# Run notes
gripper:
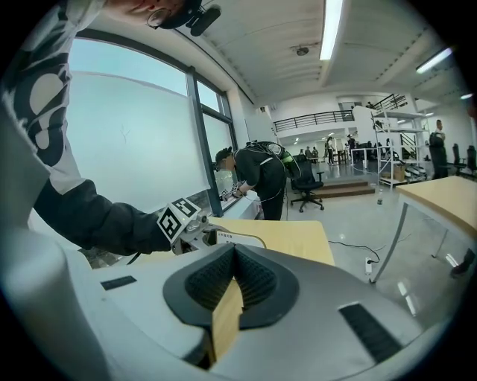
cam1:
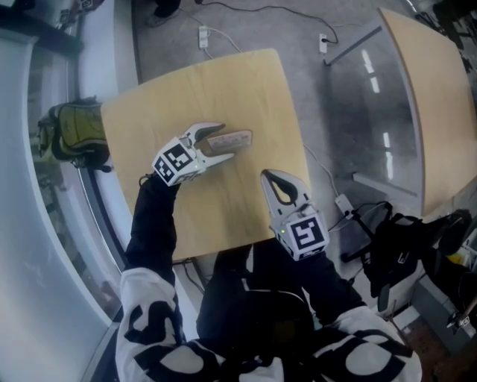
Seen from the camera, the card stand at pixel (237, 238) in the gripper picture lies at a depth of 22.4 cm.
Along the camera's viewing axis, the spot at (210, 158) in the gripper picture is 133.8 cm out.
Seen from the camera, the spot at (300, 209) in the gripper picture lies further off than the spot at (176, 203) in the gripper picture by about 155.7 cm.
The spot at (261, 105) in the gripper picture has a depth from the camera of 266.5 cm.
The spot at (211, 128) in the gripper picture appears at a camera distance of 151.8 cm.
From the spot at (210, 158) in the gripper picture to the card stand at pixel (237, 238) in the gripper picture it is 126.4 cm.
